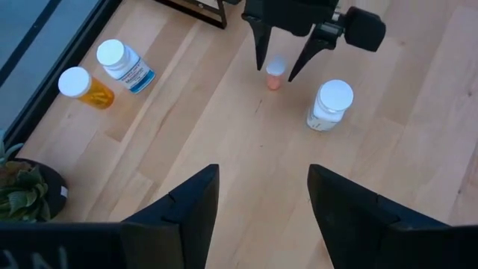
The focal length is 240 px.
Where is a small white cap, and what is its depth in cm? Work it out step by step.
Location: (336, 93)
Edge pixels: (320, 95), (352, 95)
Span in the image = 352 - 320 = 32 px
Physical span ~ 3.8 cm
Depth = focal length * physical span / span in the image = 240 * 3.8 / 32 = 28.5 cm
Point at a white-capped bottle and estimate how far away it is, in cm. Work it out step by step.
Location: (125, 66)
Edge pixels: (102, 43), (145, 86)
Span in the image = sqrt((145 - 102)**2 + (86 - 43)**2) = 61 px
Physical span ~ 8.6 cm
Depth = focal length * physical span / span in the image = 240 * 8.6 / 61 = 33.8 cm
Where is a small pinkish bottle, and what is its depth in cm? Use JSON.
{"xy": [276, 66], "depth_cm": 32.4}
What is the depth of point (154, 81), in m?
0.400
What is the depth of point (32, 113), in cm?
38.8
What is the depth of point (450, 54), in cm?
37.0
